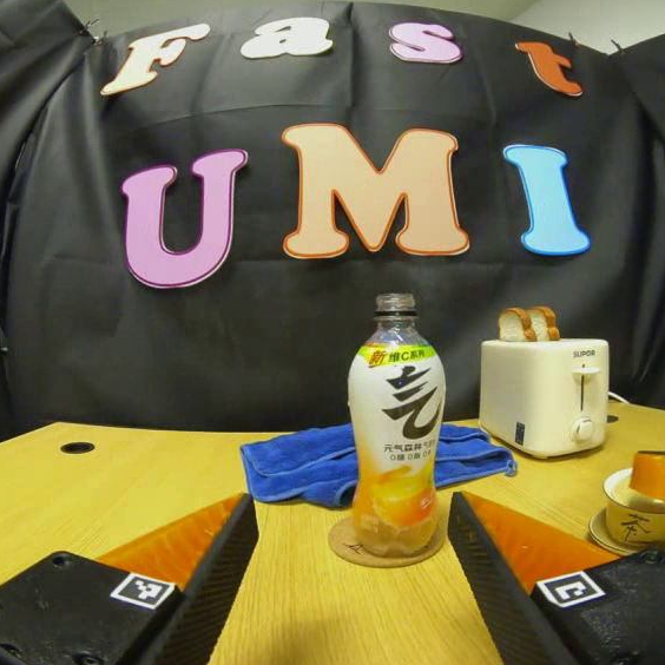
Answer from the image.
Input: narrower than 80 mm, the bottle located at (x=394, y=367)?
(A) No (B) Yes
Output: B
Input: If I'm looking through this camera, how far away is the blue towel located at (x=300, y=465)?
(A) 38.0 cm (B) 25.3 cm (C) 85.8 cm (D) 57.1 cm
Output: A
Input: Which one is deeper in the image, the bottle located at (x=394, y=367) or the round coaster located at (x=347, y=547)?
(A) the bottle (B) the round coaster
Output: B
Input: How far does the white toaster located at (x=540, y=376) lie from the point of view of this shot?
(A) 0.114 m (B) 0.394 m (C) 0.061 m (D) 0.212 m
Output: B
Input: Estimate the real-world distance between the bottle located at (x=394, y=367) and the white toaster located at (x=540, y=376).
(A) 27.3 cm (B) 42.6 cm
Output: A
